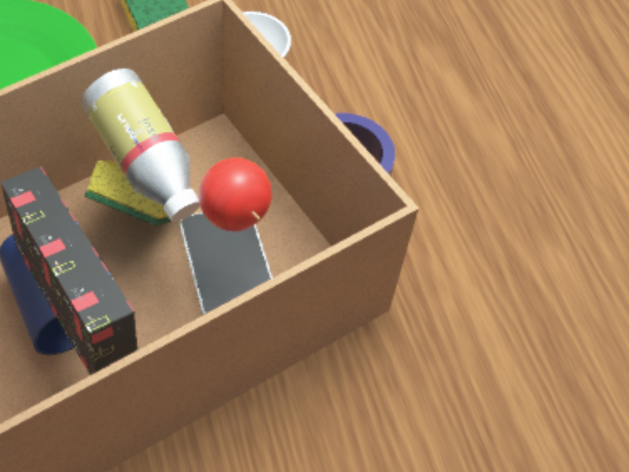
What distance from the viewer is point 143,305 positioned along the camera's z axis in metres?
0.882

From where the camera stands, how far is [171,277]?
902 mm

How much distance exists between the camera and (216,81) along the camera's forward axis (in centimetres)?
97.3

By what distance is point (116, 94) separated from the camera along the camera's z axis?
2.586 ft

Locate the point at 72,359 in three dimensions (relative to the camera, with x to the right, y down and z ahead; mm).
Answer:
(-226, 115, 845)

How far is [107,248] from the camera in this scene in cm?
91.4

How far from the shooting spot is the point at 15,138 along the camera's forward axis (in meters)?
0.851

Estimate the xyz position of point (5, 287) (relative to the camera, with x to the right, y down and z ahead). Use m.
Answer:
(-0.304, 0.051, 0.881)

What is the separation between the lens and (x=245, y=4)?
1126 millimetres

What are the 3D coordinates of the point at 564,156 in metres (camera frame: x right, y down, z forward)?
(0.261, -0.085, 1.026)

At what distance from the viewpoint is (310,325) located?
0.816m

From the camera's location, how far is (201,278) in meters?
0.895
